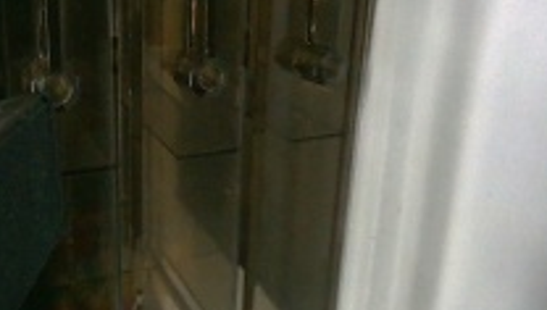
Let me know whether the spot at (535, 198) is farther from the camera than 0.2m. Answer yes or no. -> No
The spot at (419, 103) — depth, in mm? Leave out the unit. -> 144
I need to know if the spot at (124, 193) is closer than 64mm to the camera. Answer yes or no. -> No
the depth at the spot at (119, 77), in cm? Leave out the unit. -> 12.6
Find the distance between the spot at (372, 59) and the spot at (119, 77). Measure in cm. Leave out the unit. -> 6.9
